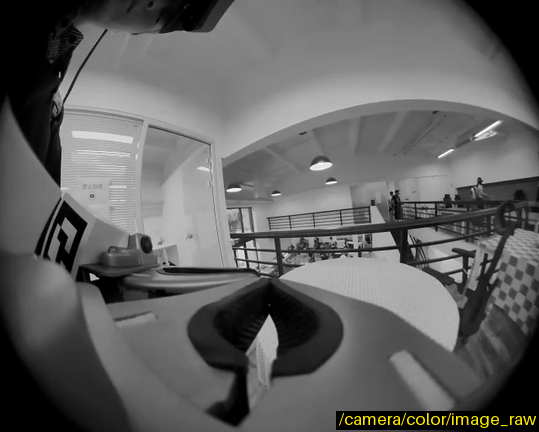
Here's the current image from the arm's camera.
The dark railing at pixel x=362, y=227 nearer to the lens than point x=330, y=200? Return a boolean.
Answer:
True
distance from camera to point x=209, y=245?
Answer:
1.73 metres.
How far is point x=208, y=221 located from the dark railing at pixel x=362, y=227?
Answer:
1.93 metres.
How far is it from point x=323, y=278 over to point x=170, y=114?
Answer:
2.47 metres.
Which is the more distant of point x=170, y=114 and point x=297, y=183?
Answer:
Point x=297, y=183.
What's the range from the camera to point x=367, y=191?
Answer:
6.37 metres.
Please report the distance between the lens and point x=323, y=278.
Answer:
0.78 metres.
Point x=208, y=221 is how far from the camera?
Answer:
1.74 metres.
